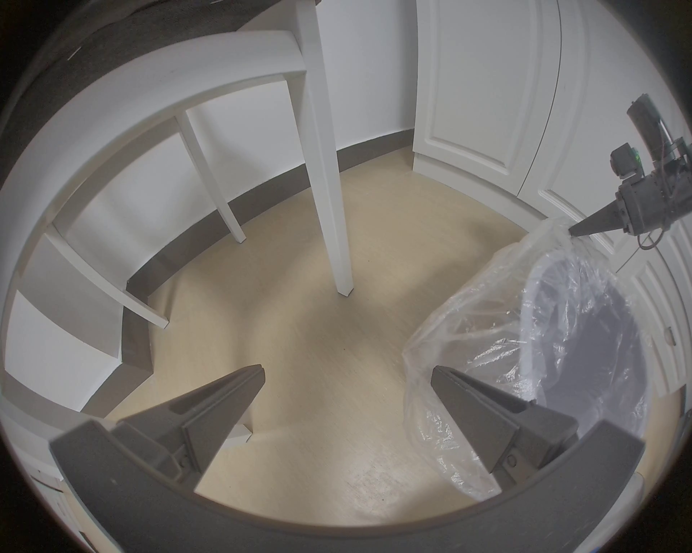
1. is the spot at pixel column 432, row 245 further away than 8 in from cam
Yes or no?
yes
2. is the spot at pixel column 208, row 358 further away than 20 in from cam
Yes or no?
no
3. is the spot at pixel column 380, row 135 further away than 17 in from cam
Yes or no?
yes
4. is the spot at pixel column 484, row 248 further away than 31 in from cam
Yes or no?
no
